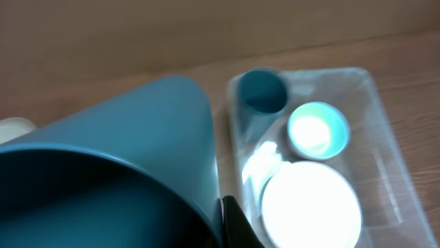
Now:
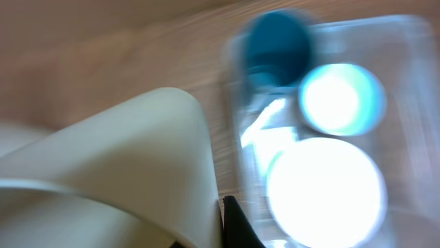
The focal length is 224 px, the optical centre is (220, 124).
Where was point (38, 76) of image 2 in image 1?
[67, 105]
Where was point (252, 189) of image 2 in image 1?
[249, 210]
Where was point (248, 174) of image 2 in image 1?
[244, 196]
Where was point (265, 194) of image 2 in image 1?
[260, 214]
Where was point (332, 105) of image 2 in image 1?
[314, 136]
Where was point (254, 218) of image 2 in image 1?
hidden
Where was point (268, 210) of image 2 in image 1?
[263, 229]
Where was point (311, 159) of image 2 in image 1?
[299, 181]
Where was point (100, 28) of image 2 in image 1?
[126, 71]
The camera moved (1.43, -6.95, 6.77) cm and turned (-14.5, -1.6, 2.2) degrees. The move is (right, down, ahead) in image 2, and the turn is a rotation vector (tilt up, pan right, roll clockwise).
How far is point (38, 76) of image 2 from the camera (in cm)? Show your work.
Match in image 1: (67, 105)
Lens distortion: small
Without the rotation = (67, 105) rotated by (14.5, 1.6, -2.2) degrees = (67, 52)
Parallax in x = 67 - 38 = 29 px
Pixels from centre = 67 - 220 = -153 px
Depth = (focal length * move right - pixels from centre * move ahead) / parallax = (224 * 1.43 - (-153) * 6.77) / 29 = (320.32 - (-1035.81)) / 29 = 1356.13 / 29 = 46.8 cm
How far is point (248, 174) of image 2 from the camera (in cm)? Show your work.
Match in image 1: (244, 196)
Lens distortion: small
Without the rotation = (244, 196) rotated by (14.5, 1.6, -2.2) degrees = (251, 136)
Parallax in y = 136 - 174 = -38 px
Pixels from centre = 136 - 124 = 12 px
Depth = (focal length * move down - pixels from centre * move ahead) / parallax = (224 * (-6.95) - 12 * 6.77) / (-38) = (-1556.8 - 81.24) / (-38) = -1638.04 / (-38) = 43.1 cm
